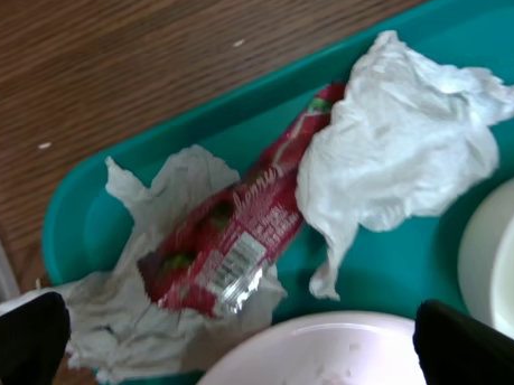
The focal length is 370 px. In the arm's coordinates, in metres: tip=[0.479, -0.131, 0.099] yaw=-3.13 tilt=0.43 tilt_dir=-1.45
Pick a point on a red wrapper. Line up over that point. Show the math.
Red wrapper: at (241, 238)
Where the gripper would land: (247, 263)
Offset right in the picture ≈ -0.002 m
Offset up in the picture ≈ 0.011 m
Picture right, in the arm's axes = (cos(yaw), sin(yaw)) = (cos(-3.13), sin(-3.13)) = (-1.000, -0.012)
Picture up, in the arm's axes = (-sin(yaw), cos(yaw)) = (0.012, -1.000)
Move = offset right * picture right + offset up * picture up = -0.002 * (-1.000, -0.012) + 0.011 * (0.012, -1.000) = (0.002, -0.011) m
New position = tip + move = (0.479, -0.131) + (0.002, -0.011) = (0.481, -0.142) m
Length of the move = sqrt(0.002^2 + (-0.011)^2) = 0.011 m
Lined up before the move (within 0.02 m)? 0.011 < 0.02, so yes
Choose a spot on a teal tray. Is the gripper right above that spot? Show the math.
Teal tray: at (511, 27)
Where the gripper would land: (247, 263)
Offset right in the picture ≈ 0.131 m
Offset up in the picture ≈ 0.112 m
Picture right, in the arm's axes = (cos(yaw), sin(yaw)) = (cos(-3.13), sin(-3.13)) = (-1.000, -0.012)
Picture up, in the arm's axes = (-sin(yaw), cos(yaw)) = (0.012, -1.000)
Move = offset right * picture right + offset up * picture up = 0.131 * (-1.000, -0.012) + 0.112 * (0.012, -1.000) = (-0.130, -0.114) m
New position = tip + move = (0.479, -0.131) + (-0.130, -0.114) = (0.349, -0.245) m
Length of the move = sqrt((-0.130)^2 + (-0.114)^2) = 0.173 m
Lined up (within 0.02 m)? 0.173 >= 0.02, so no
